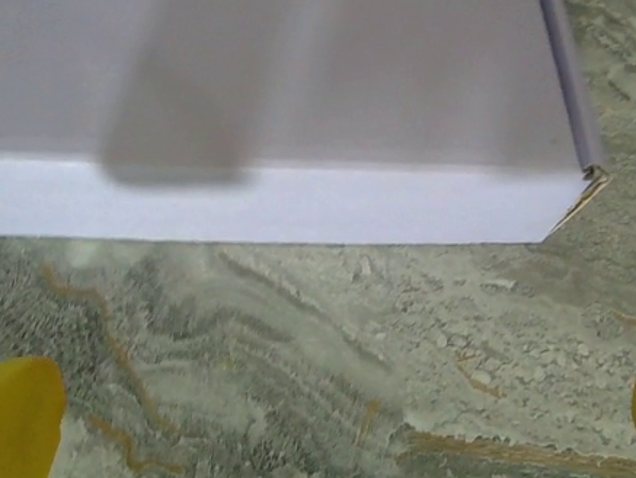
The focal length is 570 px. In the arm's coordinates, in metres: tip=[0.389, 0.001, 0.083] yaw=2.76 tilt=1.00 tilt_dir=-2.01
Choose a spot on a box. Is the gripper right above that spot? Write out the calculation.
Box: at (150, 32)
Spot straight below the gripper: (322, 441)
Error right in the picture ≈ -0.052 m
Error up in the picture ≈ 0.097 m
Picture right, in the arm's axes = (cos(yaw), sin(yaw)) = (cos(2.76), sin(2.76)) = (-0.928, 0.372)
Picture up, in the arm's axes = (-sin(yaw), cos(yaw)) = (-0.372, -0.928)
Move = error right × picture right + error up × picture up = -0.052 × (-0.928, 0.372) + 0.097 × (-0.372, -0.928) = (0.012, -0.109) m
Target = tip + move = (0.389, 0.001) + (0.012, -0.109) = (0.401, -0.108) m
Length of the move = √(0.012² + (-0.109)²) = 0.110 m
Lined up (within 0.02 m)? 0.110 ≥ 0.02, so no
